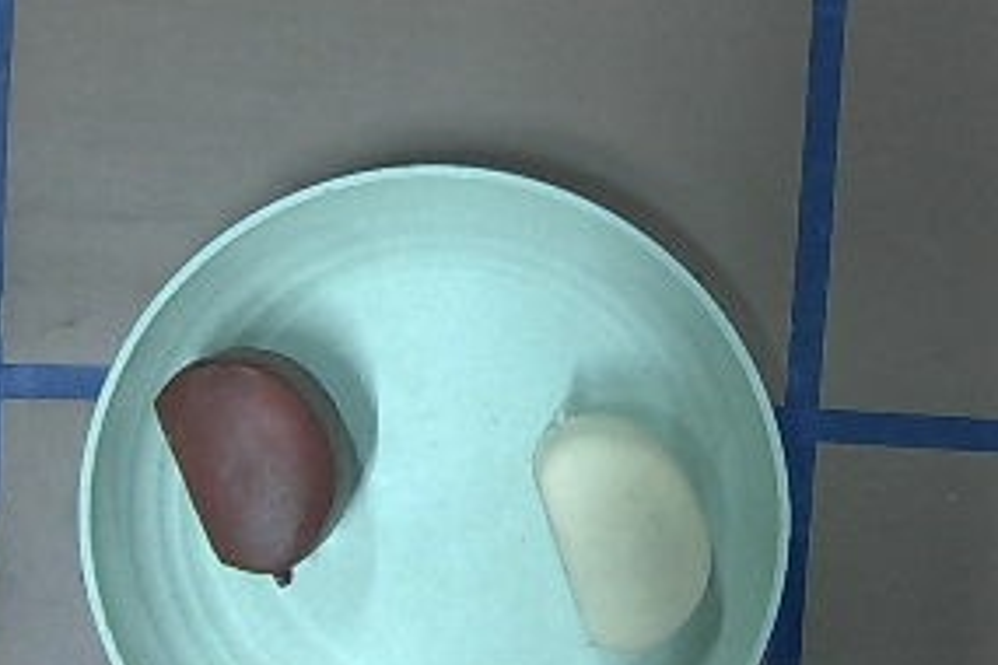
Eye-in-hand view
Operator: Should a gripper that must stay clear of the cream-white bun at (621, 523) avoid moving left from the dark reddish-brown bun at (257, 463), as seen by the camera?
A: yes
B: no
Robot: B: no
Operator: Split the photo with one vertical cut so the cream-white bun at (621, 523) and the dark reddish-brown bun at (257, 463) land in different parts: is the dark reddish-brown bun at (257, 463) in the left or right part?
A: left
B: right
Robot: A: left
